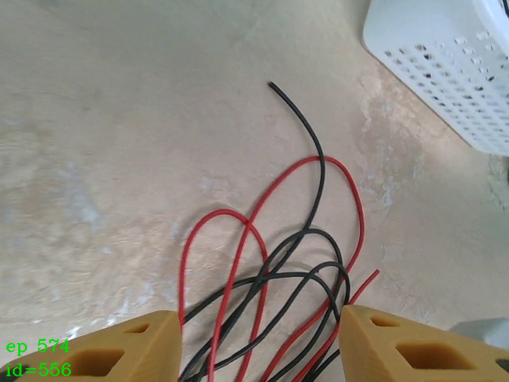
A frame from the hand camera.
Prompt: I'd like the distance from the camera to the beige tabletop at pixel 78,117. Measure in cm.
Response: Approx. 16.7 cm

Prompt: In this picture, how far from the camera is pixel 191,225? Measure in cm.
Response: Approx. 19.6 cm

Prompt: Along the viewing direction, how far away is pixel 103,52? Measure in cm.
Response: Approx. 17.4 cm

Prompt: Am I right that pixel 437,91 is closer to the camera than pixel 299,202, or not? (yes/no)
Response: No

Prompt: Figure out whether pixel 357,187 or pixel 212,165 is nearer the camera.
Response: Pixel 212,165

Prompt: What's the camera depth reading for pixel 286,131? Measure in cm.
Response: Approx. 23.3 cm

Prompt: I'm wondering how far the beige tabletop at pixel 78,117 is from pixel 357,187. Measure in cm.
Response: Approx. 19.3 cm

